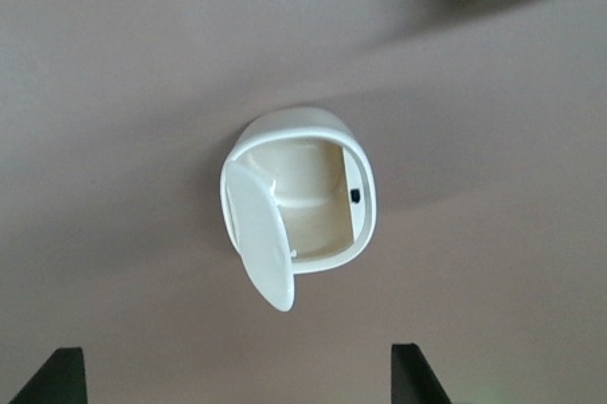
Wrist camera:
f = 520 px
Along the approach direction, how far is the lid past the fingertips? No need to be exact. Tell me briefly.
Around 28 centimetres to go.
